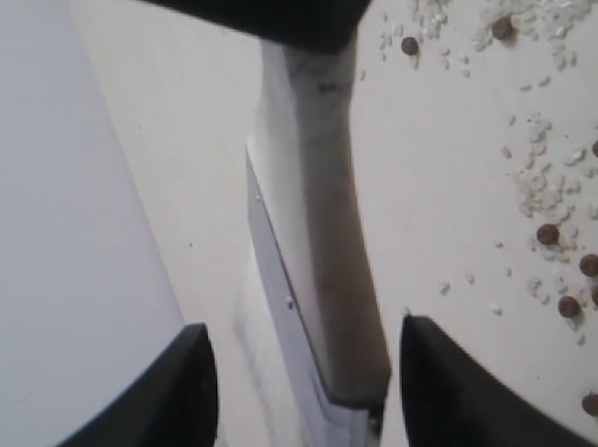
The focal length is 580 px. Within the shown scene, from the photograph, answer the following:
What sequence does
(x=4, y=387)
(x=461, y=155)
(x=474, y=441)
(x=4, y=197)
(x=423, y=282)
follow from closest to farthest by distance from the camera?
(x=474, y=441), (x=461, y=155), (x=423, y=282), (x=4, y=387), (x=4, y=197)

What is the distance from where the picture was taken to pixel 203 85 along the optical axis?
393mm

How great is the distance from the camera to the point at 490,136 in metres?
0.23

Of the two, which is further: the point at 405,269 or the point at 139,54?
the point at 139,54

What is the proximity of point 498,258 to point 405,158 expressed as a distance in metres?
0.06

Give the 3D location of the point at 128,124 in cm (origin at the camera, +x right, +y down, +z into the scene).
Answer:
(-14.9, -8.7, 50.6)

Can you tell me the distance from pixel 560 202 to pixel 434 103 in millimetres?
67

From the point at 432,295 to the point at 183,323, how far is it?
0.28 metres

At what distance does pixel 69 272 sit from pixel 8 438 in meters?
0.12

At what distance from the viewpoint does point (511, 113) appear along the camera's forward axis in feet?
0.72

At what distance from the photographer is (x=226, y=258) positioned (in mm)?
413

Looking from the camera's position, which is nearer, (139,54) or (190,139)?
(190,139)

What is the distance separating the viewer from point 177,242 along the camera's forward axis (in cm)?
47.1

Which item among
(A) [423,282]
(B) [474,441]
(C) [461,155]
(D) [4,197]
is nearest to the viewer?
(B) [474,441]

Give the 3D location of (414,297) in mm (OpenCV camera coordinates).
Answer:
(55, 35, 276)

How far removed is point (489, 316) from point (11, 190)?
378mm

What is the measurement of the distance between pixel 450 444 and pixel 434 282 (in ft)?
0.58

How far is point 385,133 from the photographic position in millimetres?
270

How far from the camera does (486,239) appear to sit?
0.24 m

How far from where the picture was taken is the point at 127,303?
470mm

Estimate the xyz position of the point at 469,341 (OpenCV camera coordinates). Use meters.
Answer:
(0.074, 0.052, 0.255)

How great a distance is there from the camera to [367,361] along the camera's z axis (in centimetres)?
10.4
